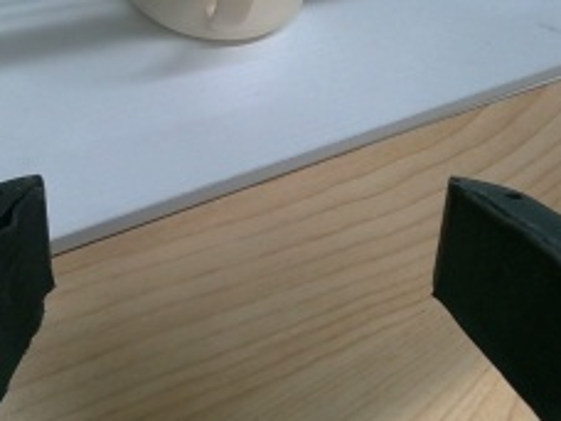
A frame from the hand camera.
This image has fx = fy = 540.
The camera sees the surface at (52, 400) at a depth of 14.4 centimetres.
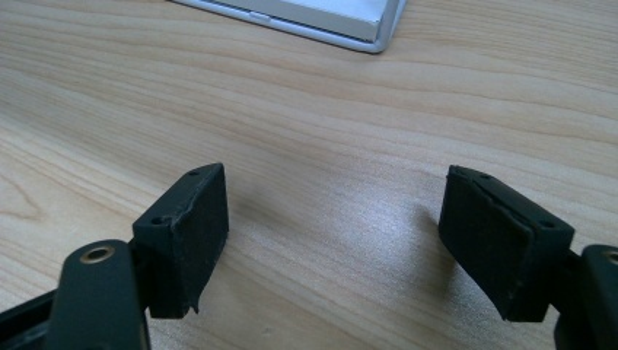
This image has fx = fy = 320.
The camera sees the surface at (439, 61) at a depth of 14.2 centimetres.
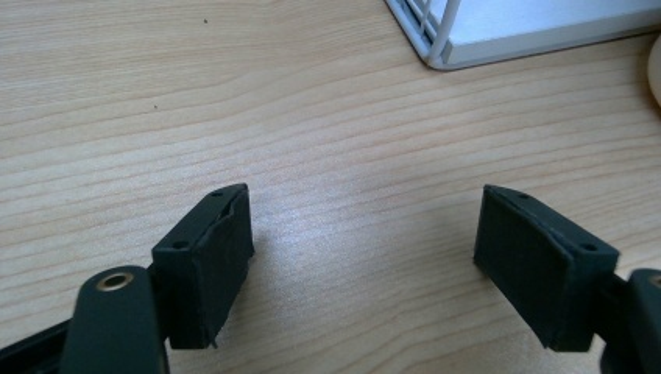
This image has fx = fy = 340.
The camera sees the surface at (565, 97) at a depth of 13.7 centimetres.
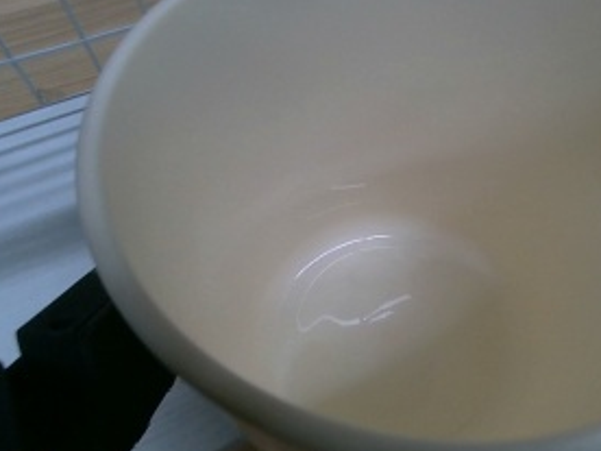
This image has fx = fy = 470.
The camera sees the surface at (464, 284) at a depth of 12.0 centimetres.
